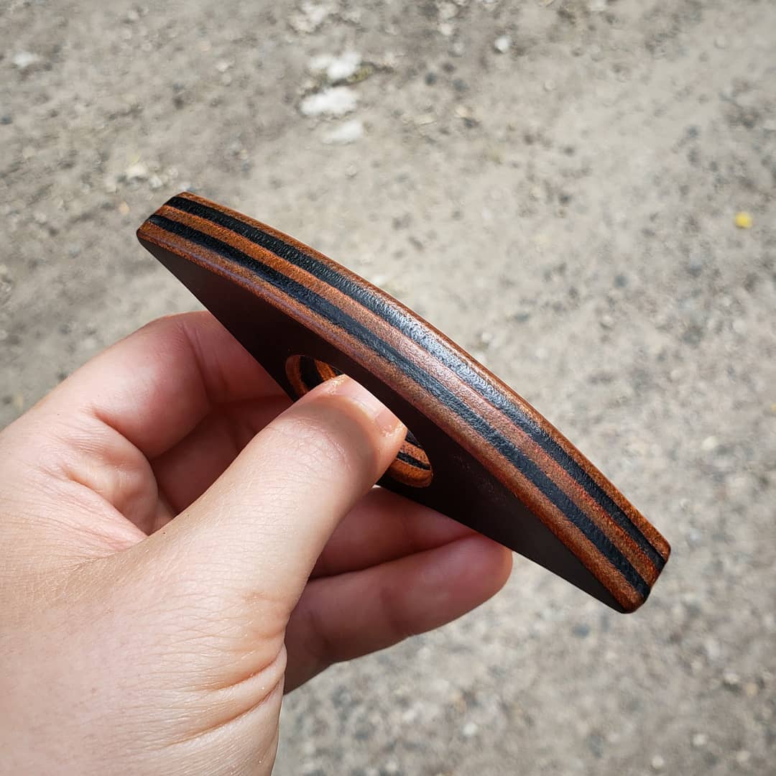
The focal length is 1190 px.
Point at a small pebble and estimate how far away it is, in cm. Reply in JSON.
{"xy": [330, 103], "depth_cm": 71.7}
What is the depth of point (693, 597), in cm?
60.3
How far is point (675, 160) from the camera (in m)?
0.692
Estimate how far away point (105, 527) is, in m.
0.407
